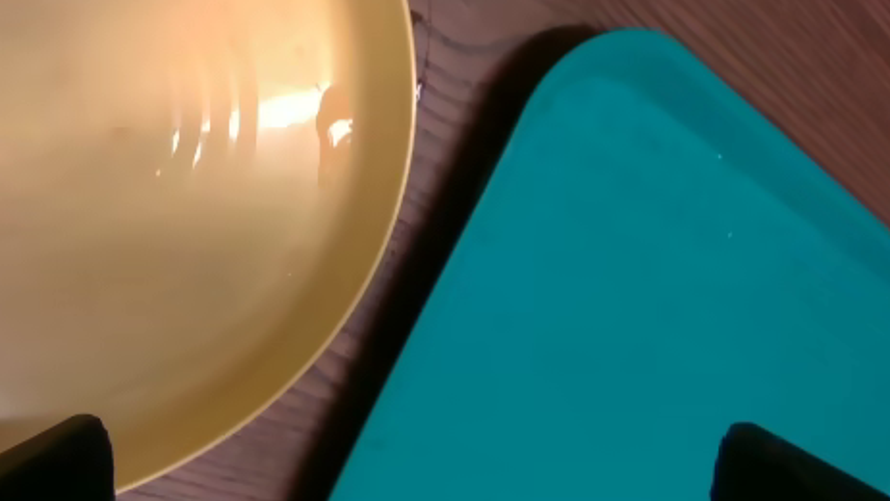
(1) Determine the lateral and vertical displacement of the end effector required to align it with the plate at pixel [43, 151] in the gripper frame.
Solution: Left: 3.5 in, then up: 0.9 in.
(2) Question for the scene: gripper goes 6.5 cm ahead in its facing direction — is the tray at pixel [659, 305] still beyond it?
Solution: Yes.
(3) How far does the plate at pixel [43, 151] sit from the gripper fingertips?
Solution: Approx. 4.6 in.
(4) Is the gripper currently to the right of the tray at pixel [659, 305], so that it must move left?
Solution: No.
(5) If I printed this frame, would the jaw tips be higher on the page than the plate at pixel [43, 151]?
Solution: No.
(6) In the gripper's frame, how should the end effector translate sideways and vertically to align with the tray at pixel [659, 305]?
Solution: Right: 4.1 in, then down: 2.8 in.
